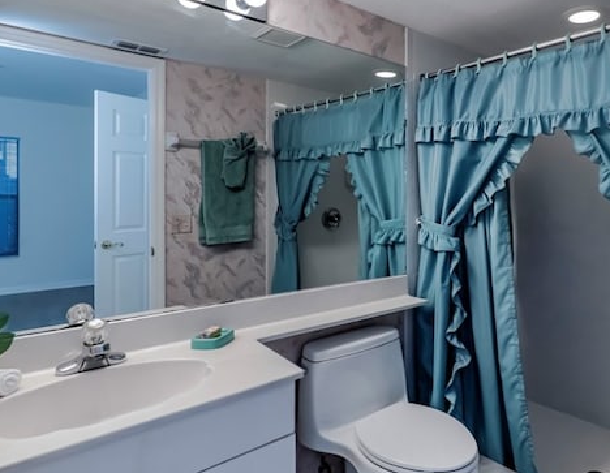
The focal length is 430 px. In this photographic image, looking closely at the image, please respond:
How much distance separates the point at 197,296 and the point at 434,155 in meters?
1.28

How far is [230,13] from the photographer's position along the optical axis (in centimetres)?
160

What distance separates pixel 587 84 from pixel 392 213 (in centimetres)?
93

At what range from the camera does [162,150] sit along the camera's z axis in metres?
1.49

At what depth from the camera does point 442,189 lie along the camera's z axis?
6.60 ft

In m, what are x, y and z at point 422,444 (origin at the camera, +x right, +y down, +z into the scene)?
(0.41, 0.72, 1.45)

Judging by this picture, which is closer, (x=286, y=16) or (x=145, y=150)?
(x=145, y=150)

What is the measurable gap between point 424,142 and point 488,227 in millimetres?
510

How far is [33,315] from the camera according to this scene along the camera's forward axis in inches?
47.5

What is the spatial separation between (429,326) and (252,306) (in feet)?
3.17

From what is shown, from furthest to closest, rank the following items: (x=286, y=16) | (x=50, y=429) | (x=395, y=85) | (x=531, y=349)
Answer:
1. (x=531, y=349)
2. (x=395, y=85)
3. (x=286, y=16)
4. (x=50, y=429)

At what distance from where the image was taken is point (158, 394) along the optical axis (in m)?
1.24

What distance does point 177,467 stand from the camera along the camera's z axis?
0.97 meters

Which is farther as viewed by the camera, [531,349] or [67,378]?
[531,349]

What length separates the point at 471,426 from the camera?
6.64 feet

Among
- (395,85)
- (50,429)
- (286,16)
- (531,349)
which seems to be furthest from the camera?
(531,349)

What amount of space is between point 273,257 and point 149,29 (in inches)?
36.0

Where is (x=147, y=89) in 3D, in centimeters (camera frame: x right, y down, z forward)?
(-53, -49, 145)

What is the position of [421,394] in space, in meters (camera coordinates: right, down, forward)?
(0.60, 0.81, 2.16)

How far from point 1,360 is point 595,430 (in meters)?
2.82

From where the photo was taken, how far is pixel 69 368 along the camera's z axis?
1161 mm

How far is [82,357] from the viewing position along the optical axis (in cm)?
118

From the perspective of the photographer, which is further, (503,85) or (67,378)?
(503,85)
